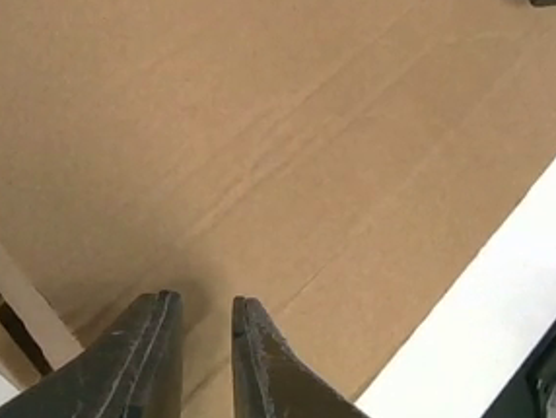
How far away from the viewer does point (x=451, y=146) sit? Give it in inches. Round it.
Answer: Roughly 8 in.
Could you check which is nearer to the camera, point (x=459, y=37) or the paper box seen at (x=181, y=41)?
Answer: Pretty sure it's the paper box seen at (x=181, y=41).
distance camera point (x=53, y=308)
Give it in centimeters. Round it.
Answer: It's about 14 cm away.
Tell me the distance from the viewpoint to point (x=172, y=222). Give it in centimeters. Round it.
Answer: Around 16 cm.
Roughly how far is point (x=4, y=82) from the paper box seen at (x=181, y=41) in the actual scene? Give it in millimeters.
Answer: That's roughly 39 mm.
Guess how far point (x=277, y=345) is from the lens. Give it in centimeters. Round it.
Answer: Its depth is about 11 cm.
